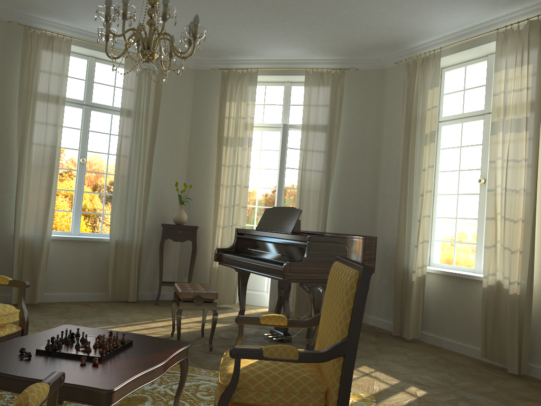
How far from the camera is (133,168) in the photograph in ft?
21.3

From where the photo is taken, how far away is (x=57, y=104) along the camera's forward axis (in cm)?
592

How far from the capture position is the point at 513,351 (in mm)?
4402

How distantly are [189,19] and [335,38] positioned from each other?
1.80 m

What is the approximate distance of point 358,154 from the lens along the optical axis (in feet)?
21.4

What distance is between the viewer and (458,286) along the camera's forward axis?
5197 mm

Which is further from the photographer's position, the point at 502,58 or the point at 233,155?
the point at 233,155

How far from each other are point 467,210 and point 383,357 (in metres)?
2.07

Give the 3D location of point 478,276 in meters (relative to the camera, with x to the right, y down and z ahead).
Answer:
(2.20, 0.78, 4.94)

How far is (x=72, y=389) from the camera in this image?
2.03 meters

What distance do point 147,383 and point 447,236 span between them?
14.6 feet

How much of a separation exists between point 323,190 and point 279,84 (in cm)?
187

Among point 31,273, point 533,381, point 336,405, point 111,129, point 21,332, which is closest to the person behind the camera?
point 336,405

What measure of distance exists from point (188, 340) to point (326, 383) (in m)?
2.85

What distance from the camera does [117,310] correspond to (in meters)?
5.90

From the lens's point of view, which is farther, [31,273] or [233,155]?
[233,155]

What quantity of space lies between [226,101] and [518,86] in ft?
12.4

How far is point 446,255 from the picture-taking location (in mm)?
5740

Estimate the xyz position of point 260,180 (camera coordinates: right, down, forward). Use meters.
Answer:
(-0.16, -0.34, 7.14)

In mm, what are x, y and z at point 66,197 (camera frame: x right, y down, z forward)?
(-2825, -70, 6498)

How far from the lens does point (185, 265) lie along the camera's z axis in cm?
700

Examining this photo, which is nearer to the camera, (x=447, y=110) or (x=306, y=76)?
(x=447, y=110)

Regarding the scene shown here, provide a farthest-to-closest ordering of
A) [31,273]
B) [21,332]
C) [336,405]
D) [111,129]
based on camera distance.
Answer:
1. [111,129]
2. [31,273]
3. [21,332]
4. [336,405]
